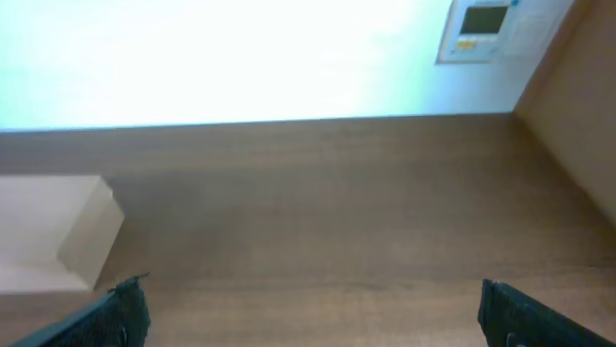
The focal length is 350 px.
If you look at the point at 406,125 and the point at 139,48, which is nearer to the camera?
the point at 139,48

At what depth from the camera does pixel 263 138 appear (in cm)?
73.6

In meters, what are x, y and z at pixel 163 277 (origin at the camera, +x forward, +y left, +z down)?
(0.505, 0.209, 0.150)

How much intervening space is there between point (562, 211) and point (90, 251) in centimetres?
75.8

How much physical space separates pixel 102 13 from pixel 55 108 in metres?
0.25

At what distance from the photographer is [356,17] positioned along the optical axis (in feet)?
2.10

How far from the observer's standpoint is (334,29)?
0.65 meters

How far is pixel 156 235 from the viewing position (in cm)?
55.8

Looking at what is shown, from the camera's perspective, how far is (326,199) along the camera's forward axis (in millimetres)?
613

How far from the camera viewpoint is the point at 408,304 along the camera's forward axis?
1.550 feet

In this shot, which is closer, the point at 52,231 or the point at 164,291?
the point at 52,231

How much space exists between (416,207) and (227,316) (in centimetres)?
35.2

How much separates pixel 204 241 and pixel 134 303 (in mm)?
481

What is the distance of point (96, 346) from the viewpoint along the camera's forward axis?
74mm

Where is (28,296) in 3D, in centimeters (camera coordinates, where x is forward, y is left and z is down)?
(48.5, 38.7, 17.0)

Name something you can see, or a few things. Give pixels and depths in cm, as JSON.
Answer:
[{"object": "box", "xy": [44, 237], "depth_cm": 43.1}, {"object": "small screen", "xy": [480, 30], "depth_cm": 66.9}]

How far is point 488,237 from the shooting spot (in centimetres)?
55.0

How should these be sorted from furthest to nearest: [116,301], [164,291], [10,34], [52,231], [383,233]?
[10,34]
[383,233]
[164,291]
[52,231]
[116,301]
